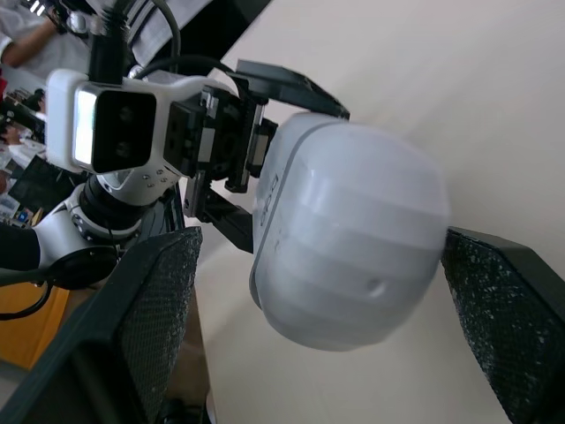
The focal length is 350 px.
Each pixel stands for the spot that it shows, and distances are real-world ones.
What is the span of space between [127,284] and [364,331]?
59mm

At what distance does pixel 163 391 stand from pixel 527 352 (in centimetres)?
7.2

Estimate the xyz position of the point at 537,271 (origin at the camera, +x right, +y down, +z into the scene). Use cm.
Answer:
(5.0, 1.1, 6.7)

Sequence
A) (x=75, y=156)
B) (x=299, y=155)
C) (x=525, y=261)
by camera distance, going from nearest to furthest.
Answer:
(x=525, y=261) → (x=299, y=155) → (x=75, y=156)

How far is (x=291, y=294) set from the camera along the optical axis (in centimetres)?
8.7

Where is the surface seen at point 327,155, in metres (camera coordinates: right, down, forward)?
(0.011, -0.015, 0.089)

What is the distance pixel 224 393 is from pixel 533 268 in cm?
24.1

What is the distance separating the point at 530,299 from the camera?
62mm

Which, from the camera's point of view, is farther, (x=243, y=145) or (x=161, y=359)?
(x=243, y=145)

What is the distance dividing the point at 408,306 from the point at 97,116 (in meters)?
0.146

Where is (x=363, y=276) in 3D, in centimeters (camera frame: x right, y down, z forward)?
(1.9, 1.5, 8.2)

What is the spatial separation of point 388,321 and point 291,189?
0.141ft

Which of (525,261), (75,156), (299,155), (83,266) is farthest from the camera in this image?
(83,266)

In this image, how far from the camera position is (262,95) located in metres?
0.172

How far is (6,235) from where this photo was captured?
0.329 metres

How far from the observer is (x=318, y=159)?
88 millimetres

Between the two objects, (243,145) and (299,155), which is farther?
(243,145)

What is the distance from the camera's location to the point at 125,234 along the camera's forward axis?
0.328 metres

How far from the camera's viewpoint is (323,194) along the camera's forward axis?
8.3cm

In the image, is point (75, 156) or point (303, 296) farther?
point (75, 156)

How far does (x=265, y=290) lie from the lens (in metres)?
0.096

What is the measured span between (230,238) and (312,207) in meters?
0.115

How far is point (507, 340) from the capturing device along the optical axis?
68 mm
